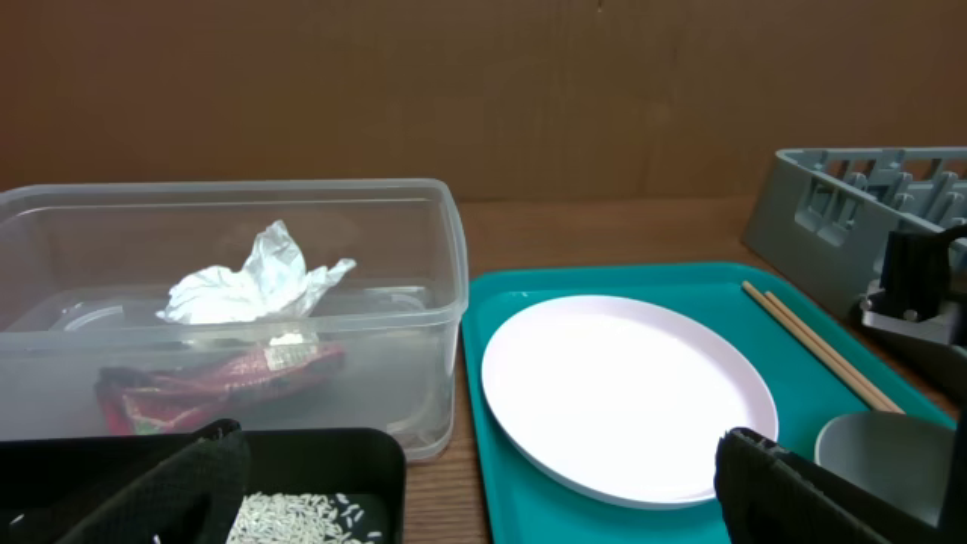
### Quick one: is the white tissue located at 219,295 leftward of the tool tip? True or false?
True

### Before grasping the teal tray located at 541,514, what lateral and vertical alignment move is needed (inches)? Roughly is fine.
1 in to the right, then 6 in down

### Quick check: fingertips to the teal tray located at 541,514, along the approach axis, how far (inches)? Roughly is fine.
4 in

